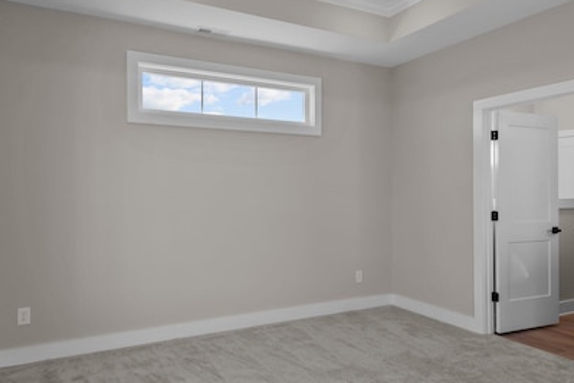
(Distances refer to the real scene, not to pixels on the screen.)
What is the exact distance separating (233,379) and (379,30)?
3218mm

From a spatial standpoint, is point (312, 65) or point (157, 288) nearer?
point (157, 288)

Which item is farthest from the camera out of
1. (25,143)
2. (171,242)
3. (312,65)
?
(312,65)

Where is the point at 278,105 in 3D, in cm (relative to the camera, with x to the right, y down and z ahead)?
(-9, -84, 444)

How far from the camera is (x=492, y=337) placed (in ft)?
13.1

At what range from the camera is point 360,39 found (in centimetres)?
413

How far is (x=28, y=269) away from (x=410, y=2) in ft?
12.5

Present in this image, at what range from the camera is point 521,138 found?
4309 mm

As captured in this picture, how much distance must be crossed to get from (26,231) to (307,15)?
2790mm

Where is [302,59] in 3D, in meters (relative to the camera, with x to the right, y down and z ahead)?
(0.15, -1.31, 4.51)

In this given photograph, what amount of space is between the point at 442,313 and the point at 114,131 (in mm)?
3454

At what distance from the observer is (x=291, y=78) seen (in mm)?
4420

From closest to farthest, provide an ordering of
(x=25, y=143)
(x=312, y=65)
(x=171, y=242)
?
(x=25, y=143)
(x=171, y=242)
(x=312, y=65)

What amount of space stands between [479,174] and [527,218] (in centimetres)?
68

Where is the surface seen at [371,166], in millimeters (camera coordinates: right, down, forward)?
(911, -272, 4976)

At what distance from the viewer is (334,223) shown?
4711mm

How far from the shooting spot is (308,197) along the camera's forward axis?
4548 mm

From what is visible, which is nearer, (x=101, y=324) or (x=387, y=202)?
(x=101, y=324)

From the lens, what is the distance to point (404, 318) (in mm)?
4507

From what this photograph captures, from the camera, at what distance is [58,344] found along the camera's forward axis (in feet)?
10.8

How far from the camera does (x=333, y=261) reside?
15.4ft

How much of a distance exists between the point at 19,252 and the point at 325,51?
10.5 feet

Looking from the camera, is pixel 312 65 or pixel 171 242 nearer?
pixel 171 242
